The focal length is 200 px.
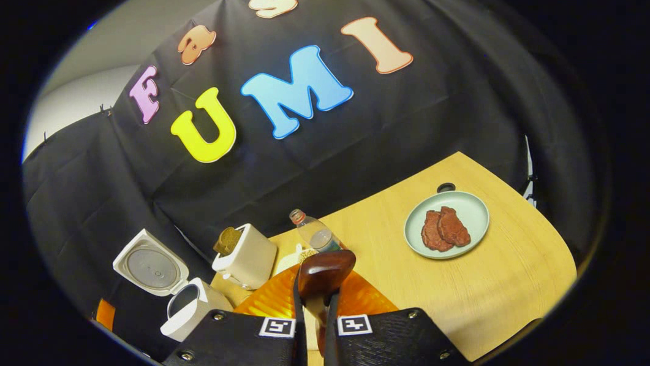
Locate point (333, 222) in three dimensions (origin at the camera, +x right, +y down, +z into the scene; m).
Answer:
(0.031, 0.156, 0.671)

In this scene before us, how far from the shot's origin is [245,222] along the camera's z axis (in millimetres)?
872

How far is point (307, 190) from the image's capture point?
2.555ft

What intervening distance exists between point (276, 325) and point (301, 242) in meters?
0.626

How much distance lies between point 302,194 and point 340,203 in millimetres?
156

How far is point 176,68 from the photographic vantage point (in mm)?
576

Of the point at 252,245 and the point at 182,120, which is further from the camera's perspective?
the point at 182,120

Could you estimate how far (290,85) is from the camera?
24.19 inches

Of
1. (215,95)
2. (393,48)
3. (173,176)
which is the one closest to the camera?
(393,48)

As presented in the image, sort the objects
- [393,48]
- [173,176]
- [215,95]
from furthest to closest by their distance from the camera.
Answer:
[173,176], [215,95], [393,48]

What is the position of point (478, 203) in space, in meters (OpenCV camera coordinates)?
(0.348, 0.052, 0.346)

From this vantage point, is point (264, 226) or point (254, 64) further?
point (264, 226)

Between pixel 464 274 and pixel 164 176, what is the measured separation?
48.22 inches

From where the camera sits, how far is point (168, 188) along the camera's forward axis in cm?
79.8

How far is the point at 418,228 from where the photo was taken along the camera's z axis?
1.391ft

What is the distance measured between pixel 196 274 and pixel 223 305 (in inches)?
24.79

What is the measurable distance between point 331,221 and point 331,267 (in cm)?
60.2

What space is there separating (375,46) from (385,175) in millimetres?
548

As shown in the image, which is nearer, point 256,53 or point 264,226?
point 256,53

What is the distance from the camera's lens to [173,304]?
0.388 m

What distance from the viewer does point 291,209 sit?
82.3 cm

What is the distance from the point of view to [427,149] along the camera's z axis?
0.658 m

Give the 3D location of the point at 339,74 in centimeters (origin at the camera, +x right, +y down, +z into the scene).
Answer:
(5.4, -42.1, 58.3)
